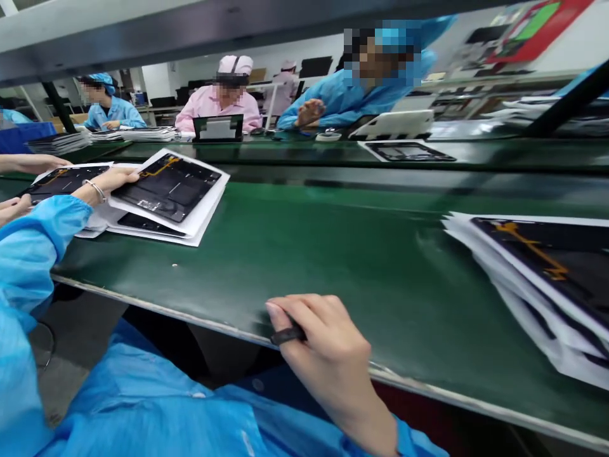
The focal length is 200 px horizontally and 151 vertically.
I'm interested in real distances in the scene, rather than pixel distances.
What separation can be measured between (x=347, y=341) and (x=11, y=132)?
4.972 ft

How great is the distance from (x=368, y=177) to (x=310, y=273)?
1.287 metres

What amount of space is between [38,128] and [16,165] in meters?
0.905

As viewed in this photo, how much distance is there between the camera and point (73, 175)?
11.70 inches

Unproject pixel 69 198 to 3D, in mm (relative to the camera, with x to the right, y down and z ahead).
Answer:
(-300, -57, 170)

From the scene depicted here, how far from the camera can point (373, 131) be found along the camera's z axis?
1066 mm

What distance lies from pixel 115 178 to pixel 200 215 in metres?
0.179

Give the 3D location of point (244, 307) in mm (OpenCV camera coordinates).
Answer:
(-66, 136, 273)

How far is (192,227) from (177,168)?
0.213m

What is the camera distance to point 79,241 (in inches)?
9.74

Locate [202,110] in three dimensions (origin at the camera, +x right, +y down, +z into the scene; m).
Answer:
(-0.526, -0.970, 1.123)

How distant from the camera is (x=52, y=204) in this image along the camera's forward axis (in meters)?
0.143

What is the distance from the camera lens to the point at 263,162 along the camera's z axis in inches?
45.12

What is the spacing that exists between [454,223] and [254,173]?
1310 millimetres

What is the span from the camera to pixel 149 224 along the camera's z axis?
31.7cm

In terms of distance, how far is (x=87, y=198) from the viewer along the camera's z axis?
200 mm

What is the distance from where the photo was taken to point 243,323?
0.256 metres

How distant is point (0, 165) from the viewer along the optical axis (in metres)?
0.197
